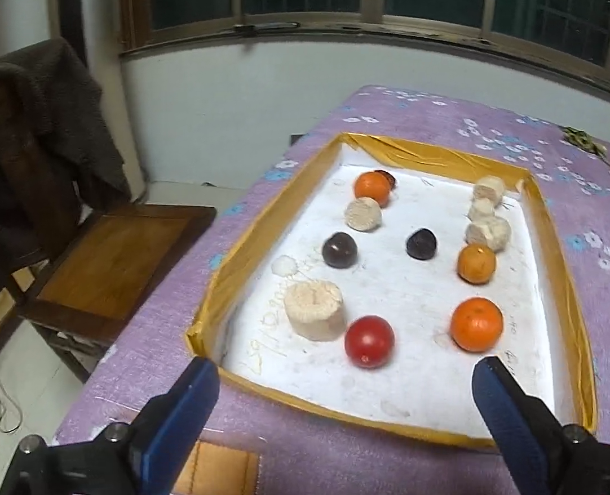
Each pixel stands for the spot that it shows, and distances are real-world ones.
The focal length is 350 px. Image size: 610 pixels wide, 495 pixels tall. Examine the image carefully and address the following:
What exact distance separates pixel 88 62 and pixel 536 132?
1741 mm

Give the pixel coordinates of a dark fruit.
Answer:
[387,175]

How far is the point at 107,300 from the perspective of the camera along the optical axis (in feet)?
1.994

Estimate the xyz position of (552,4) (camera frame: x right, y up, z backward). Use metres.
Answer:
(0.987, 1.057, -0.895)

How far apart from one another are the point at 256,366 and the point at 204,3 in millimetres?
1821

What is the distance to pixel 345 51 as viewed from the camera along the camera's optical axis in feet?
4.081

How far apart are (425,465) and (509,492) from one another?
0.050 meters

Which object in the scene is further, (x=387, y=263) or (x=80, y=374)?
(x=80, y=374)

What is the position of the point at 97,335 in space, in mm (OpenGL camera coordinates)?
(-387, -155, -541)

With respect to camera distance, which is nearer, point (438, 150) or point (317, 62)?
point (438, 150)

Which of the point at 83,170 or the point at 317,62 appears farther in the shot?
the point at 317,62

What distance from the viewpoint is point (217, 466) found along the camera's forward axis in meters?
0.143

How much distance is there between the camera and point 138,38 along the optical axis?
1.489 m

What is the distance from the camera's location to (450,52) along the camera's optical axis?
1.105 meters

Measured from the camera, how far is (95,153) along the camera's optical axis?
77.2cm

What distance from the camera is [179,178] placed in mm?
1945

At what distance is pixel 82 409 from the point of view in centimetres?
16.4

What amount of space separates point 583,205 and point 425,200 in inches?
9.10
